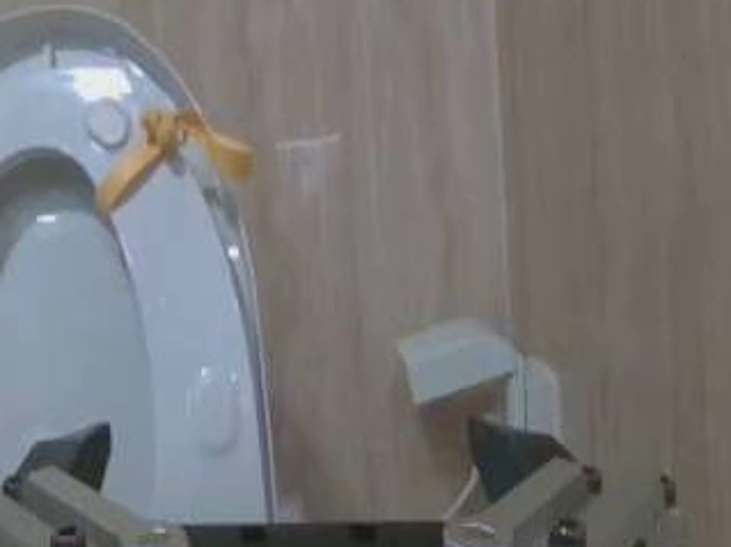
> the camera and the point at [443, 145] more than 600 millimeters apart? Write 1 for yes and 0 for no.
1
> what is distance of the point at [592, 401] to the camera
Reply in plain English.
Around 735 millimeters.
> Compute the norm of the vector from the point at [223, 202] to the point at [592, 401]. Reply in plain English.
377 millimeters
